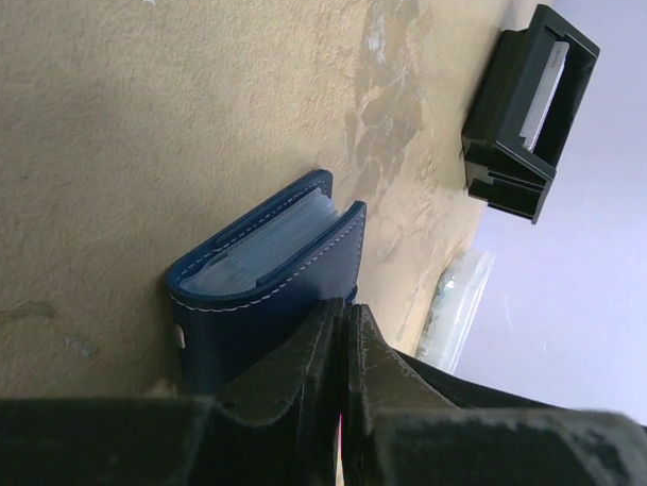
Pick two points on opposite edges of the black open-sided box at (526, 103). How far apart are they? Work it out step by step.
True size ≈ 18.2 cm
Opposite edges: (489, 206), (559, 15)
Size in pixels = √((559 − 489)² + (206 − 15)²) = 203 px
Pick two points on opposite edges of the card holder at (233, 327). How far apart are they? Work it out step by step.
True size ≈ 6.6 cm
Opposite edges: (178, 338), (365, 211)
Size in pixels = √((365 − 178)² + (338 − 211)²) = 226 px
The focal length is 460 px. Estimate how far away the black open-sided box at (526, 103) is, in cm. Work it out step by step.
Distance = focal length × true size / size in pixels = 460 × 18.2 / 203 = 41.2 cm
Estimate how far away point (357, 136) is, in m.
0.186
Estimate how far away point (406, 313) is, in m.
0.421
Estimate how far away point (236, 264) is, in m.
0.122
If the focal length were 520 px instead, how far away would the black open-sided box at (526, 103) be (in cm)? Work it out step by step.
Distance = focal length × true size / size in pixels = 520 × 18.2 / 203 = 46.6 cm
